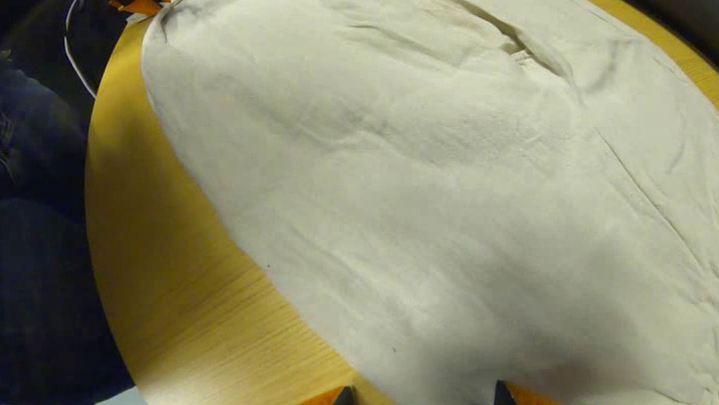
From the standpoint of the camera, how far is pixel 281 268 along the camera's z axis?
151 millimetres

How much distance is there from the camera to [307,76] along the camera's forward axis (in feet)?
0.629

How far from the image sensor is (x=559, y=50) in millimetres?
180

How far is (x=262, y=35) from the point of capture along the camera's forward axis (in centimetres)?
22.2

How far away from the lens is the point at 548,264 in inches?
5.12

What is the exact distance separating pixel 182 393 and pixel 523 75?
302mm

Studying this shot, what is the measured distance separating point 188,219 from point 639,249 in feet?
0.836

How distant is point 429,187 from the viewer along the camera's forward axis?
15.3 cm

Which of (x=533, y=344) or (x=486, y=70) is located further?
(x=486, y=70)

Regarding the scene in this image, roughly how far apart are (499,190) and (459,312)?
6.9 cm

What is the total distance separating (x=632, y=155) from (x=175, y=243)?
0.280m

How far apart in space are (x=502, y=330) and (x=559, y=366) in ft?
0.125

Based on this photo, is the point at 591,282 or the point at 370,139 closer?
the point at 591,282

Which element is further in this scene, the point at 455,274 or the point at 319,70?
the point at 319,70

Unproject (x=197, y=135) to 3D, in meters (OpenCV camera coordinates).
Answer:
(-0.106, -0.053, 0.190)

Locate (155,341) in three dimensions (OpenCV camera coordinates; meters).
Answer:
(-0.131, 0.086, 0.152)

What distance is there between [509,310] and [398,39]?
0.200m

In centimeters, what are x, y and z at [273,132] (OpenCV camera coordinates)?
(-5.0, -4.7, 17.9)

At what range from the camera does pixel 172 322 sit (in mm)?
154

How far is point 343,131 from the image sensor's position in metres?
0.172

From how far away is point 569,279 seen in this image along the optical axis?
0.125 meters
